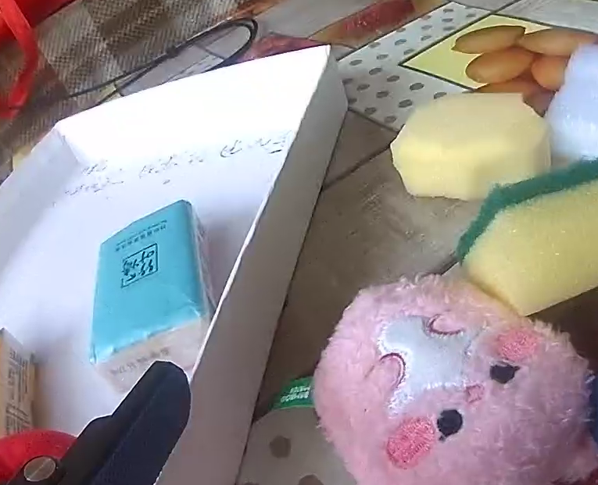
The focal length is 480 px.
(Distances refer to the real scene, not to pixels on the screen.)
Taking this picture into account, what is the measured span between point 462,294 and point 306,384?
6.9 cm

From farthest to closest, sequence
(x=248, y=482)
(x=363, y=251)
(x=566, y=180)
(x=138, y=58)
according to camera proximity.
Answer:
1. (x=138, y=58)
2. (x=363, y=251)
3. (x=248, y=482)
4. (x=566, y=180)

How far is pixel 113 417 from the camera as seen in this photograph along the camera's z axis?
89mm

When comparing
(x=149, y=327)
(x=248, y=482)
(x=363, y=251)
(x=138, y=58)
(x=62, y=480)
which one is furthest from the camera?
(x=138, y=58)

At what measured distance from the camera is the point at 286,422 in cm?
14.9

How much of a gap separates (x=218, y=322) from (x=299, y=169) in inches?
3.45

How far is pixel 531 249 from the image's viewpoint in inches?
3.74

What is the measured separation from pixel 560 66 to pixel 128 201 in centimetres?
27.4

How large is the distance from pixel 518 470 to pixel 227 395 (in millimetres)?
88

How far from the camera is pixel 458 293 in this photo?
0.363ft

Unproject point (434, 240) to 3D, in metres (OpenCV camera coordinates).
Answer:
(0.052, -0.001, 0.181)

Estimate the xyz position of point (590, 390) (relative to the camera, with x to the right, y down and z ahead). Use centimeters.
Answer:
(6.3, 3.3, 8.8)

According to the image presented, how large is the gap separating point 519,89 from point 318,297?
0.17 meters

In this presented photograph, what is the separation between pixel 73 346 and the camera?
211 millimetres

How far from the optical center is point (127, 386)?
0.17 meters

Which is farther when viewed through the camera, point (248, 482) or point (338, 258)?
point (338, 258)

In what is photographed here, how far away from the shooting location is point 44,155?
13.55 inches

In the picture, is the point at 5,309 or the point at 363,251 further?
the point at 5,309

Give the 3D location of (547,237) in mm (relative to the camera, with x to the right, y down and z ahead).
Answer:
(53, -1, 94)

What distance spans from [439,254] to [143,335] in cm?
11.2

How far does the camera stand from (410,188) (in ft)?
0.64

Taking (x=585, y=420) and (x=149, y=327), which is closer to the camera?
(x=585, y=420)

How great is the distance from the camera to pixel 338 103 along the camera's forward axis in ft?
0.86
